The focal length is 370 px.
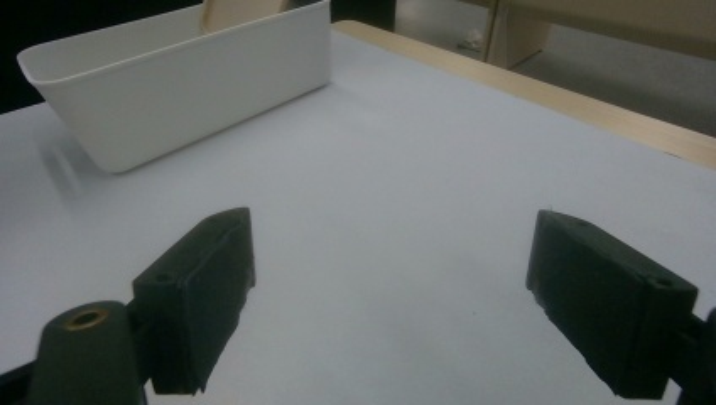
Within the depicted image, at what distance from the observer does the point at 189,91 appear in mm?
329

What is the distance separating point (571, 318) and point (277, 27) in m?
0.361

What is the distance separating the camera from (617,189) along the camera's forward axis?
287mm

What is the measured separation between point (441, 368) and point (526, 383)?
43mm

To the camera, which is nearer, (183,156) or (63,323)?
(63,323)

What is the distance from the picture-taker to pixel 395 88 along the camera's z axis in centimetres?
42.5

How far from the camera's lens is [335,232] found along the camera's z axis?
270 mm

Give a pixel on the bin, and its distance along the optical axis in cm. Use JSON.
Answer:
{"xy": [181, 76], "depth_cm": 31.8}

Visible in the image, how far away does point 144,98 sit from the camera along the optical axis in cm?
30.7

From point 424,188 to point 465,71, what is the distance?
0.272 meters

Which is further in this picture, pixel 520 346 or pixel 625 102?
pixel 625 102

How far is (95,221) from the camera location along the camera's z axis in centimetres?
28.7

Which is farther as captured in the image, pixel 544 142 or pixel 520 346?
pixel 544 142

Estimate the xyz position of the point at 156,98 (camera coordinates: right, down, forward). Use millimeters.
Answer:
(-172, -89, 313)

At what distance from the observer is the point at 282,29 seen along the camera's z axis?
361 millimetres

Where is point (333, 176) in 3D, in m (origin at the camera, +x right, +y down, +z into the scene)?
(-0.021, -0.022, 0.318)

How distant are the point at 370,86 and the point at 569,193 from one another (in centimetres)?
24.4

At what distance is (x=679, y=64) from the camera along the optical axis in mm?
1932
